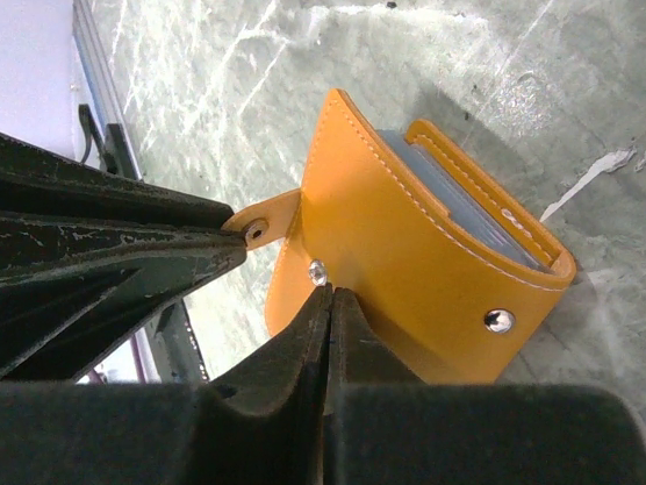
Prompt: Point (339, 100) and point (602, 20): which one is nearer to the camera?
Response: Point (602, 20)

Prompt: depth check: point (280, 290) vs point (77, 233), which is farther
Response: Point (280, 290)

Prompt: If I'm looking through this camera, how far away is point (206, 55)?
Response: 28.2 cm

